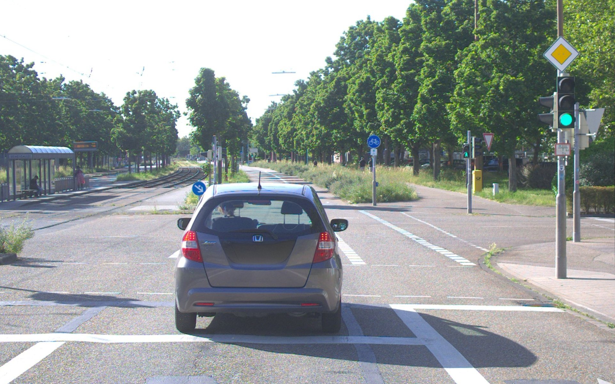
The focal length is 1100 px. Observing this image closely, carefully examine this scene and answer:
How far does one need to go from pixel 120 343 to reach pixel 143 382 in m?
2.01

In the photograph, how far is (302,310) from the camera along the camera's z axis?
10278mm

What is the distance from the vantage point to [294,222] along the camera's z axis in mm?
11268

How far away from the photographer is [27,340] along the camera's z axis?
10581mm

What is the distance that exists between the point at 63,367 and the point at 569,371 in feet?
13.9

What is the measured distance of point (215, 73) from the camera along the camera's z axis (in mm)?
54518

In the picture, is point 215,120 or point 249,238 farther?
point 215,120

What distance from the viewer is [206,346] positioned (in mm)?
10214

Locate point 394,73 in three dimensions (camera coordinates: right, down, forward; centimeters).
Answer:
(603, -819, 7647)

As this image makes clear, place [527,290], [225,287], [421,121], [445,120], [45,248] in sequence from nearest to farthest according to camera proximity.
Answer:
[225,287] → [527,290] → [45,248] → [445,120] → [421,121]

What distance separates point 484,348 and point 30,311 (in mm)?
5618

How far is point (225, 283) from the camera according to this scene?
10.3 metres

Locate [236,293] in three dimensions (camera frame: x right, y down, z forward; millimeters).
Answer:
(-664, 936, 10241)

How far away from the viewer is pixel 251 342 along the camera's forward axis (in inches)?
415

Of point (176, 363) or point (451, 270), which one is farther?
point (451, 270)

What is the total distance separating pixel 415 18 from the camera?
77602mm

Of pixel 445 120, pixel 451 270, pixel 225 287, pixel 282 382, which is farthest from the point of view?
pixel 445 120

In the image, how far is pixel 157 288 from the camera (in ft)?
51.0

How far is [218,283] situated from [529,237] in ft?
65.0

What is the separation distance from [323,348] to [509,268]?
33.4 feet

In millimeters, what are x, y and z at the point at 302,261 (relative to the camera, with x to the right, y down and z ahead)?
(-51, 645, 10279)

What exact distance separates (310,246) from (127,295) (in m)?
4.96

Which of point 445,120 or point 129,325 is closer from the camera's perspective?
point 129,325
